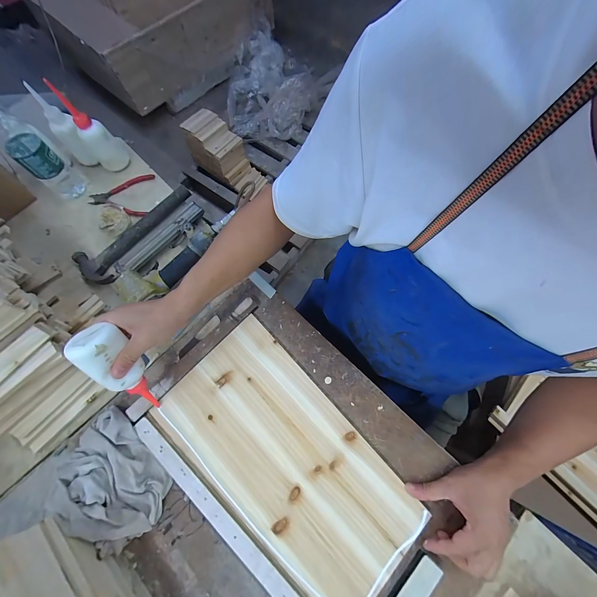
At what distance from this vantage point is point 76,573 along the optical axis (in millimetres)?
337

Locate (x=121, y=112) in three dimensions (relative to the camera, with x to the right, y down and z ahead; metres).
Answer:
(-1.133, -1.192, 1.628)

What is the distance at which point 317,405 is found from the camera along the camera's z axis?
1.434 feet

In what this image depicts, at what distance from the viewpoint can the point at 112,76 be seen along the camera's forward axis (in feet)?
4.246

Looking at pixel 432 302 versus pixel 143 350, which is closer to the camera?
pixel 432 302

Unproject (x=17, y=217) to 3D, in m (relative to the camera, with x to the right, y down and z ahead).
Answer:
(-0.620, -0.179, 0.562)

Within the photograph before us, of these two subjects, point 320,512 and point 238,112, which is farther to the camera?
point 238,112

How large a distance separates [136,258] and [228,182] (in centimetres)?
91.7

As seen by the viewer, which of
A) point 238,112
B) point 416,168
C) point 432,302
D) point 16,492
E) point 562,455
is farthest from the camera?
point 238,112

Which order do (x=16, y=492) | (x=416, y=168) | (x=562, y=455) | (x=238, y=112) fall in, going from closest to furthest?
(x=416, y=168) → (x=562, y=455) → (x=16, y=492) → (x=238, y=112)

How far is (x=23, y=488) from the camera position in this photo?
1.380ft

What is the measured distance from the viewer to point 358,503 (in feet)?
1.289

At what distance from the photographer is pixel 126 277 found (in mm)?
470

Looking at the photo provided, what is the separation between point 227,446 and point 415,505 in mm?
304

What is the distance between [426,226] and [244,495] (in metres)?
0.453

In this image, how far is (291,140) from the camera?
1407 millimetres

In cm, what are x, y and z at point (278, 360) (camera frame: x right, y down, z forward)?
(-3.6, 11.3, 46.1)

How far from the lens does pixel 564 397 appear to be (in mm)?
380

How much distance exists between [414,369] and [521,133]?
13.14 inches

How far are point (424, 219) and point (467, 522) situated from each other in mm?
409

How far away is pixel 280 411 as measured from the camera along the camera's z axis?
43.3cm

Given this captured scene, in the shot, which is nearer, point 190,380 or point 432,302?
point 432,302

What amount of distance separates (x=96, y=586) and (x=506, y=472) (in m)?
0.590
